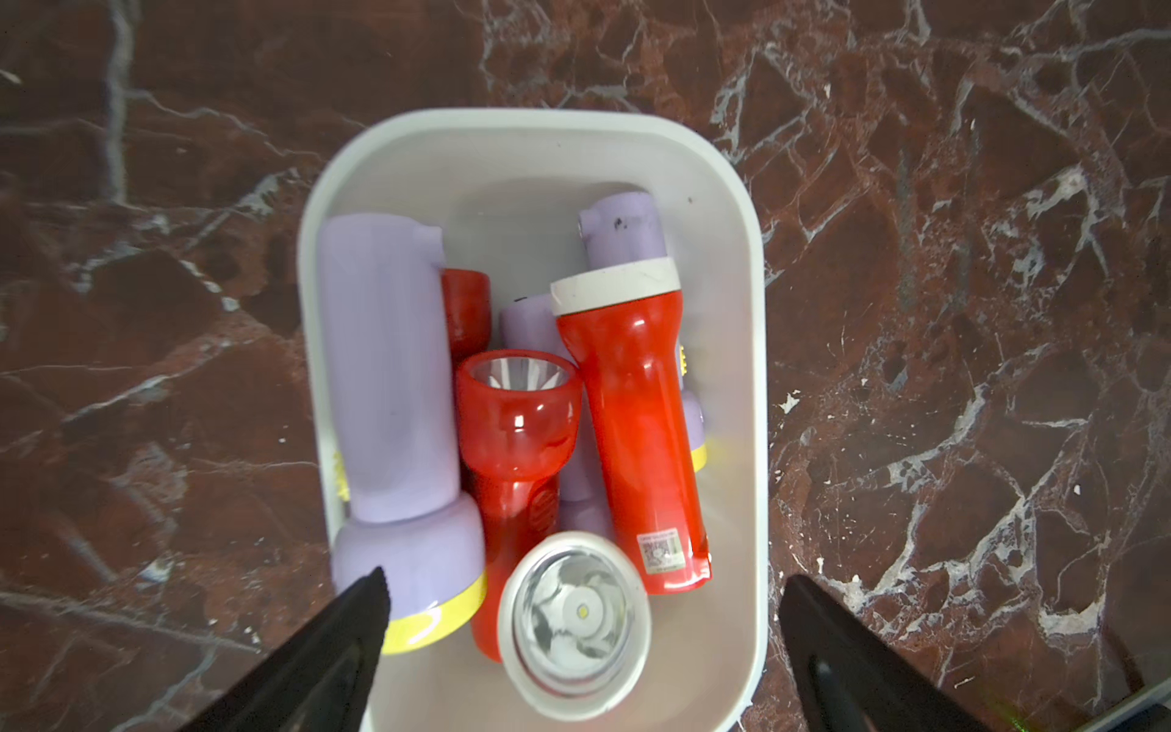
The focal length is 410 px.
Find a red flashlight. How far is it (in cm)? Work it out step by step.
Position in the image: (615, 306)
Opposite edges: (610, 267), (677, 592)
Size in pixels = sqrt((677 - 610)^2 + (592 - 267)^2) = 332 px
Real size ≈ 11.6 cm
Distance from the camera = focal length * real size / size in pixels = 410 * 11.6 / 332 = 14.3 cm
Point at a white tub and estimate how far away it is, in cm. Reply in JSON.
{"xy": [494, 174], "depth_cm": 17.0}
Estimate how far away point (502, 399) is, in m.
0.135
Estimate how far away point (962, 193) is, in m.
0.253
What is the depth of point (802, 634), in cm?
8.6
